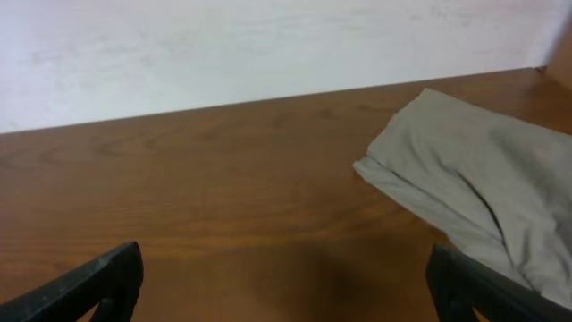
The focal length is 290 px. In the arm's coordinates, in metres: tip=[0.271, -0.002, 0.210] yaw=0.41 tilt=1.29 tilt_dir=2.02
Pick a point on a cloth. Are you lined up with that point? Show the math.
Cloth: pixel (471, 165)
Where the gripper would land, going straight down: below the picture
Error right in the picture ≈ 0.228 m
Error up in the picture ≈ 0.240 m
Picture right, in the arm's axes = (cos(yaw), sin(yaw)) = (cos(0.41), sin(0.41)) = (0.917, 0.399)
Picture up, in the arm's axes = (-sin(yaw), cos(yaw)) = (-0.399, 0.917)
Move = error right × picture right + error up × picture up = 0.228 × (0.917, 0.399) + 0.240 × (-0.399, 0.917) = (0.113, 0.311) m
Target = tip + move = (0.271, -0.002) + (0.113, 0.311) = (0.384, 0.309) m
Length of the move = √(0.113² + 0.311²) = 0.331 m
Lined up (within 0.02 m)? 0.331 ≥ 0.02, so no
